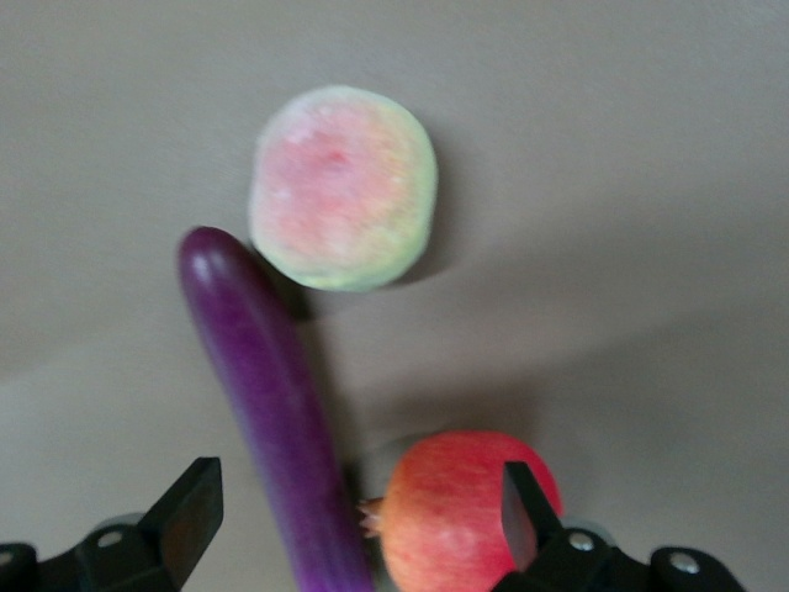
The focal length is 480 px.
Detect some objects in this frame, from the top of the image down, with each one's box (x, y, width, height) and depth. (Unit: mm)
1. pink green peach: [249, 86, 189, 205]; 159 mm
2. purple eggplant: [178, 227, 196, 365]; 199 mm
3. red pomegranate: [360, 430, 202, 162]; 176 mm

